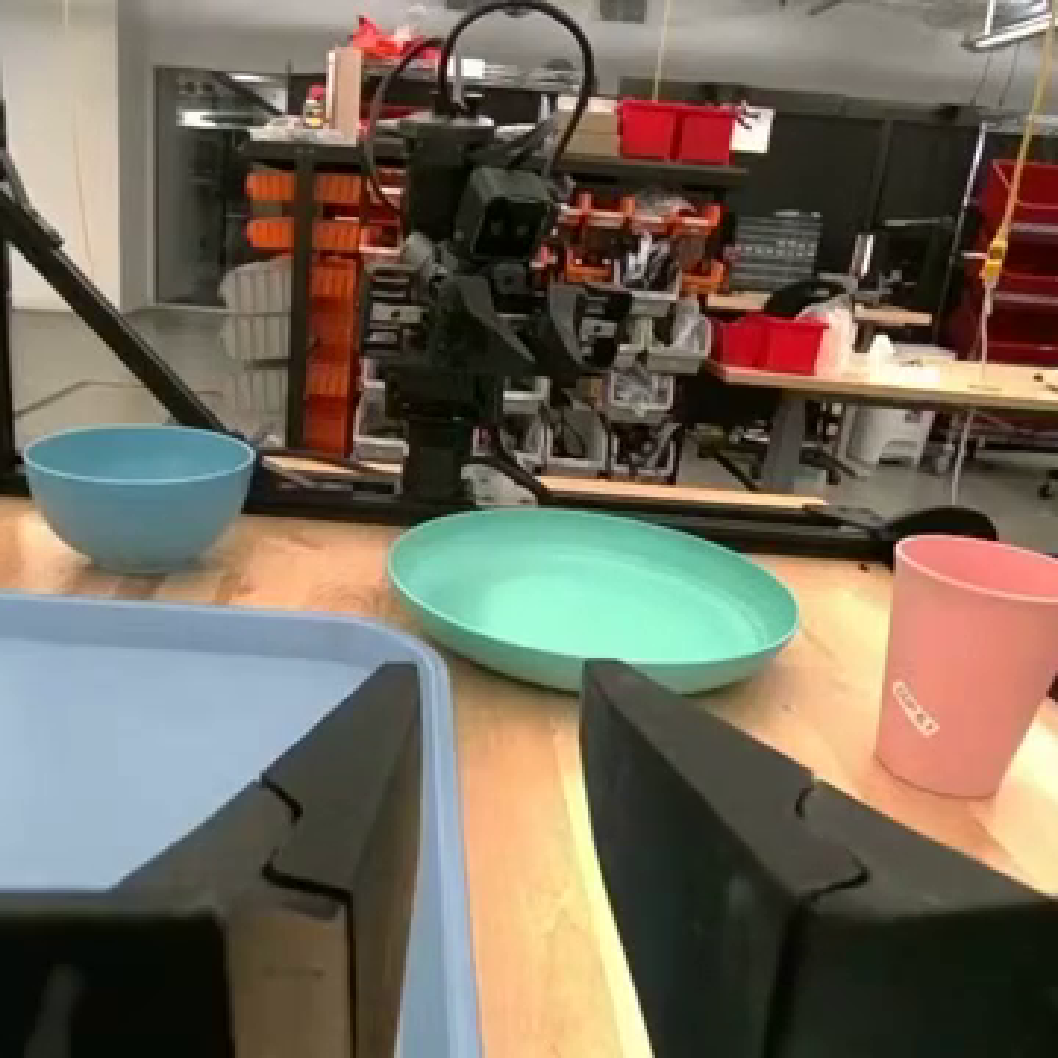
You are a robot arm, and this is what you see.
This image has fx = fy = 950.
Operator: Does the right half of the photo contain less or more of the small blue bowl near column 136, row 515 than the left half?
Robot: less
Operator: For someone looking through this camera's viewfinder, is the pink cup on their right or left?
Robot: right
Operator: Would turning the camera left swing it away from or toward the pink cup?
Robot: away from
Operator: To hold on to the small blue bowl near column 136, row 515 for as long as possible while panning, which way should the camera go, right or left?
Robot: left
